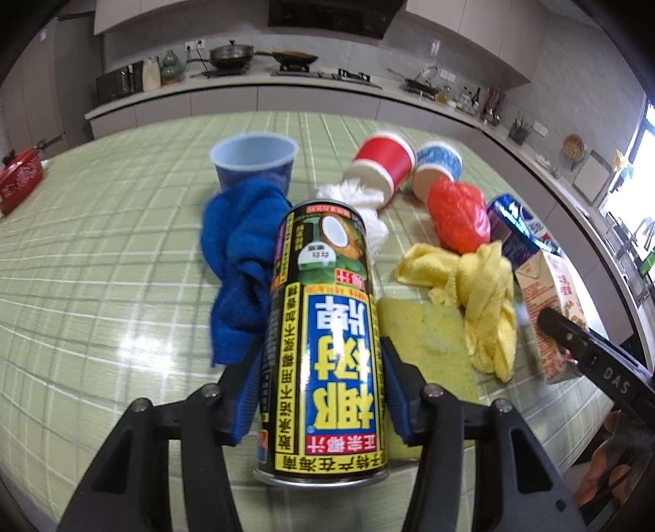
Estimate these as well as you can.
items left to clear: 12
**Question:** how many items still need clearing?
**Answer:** there are 12 items left to clear.

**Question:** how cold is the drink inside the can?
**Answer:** i can't tell how cold the drink is from a photo.

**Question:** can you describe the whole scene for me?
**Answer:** a black gripper is around a tall coconut drink can on a table with a green checked cover. paper cups, cloths, a crumpled red plastic item and other bits are spread around it. behind the table there's a curved-looking kitchen counter with pans on it and a bright window on the right.

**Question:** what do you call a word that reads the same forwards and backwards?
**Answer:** that's called a palindrome, like level.

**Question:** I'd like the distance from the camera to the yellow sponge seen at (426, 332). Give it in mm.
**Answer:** It's 148 mm away.

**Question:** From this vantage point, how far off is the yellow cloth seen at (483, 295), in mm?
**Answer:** The camera is 143 mm from the yellow cloth seen at (483, 295).

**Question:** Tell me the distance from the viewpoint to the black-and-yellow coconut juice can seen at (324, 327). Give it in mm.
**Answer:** I'd estimate 87 mm.

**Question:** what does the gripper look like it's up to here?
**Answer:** it seems to be picking up or setting down a drink can on a cluttered table.

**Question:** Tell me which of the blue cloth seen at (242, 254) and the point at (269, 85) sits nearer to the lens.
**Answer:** That would be the blue cloth seen at (242, 254).

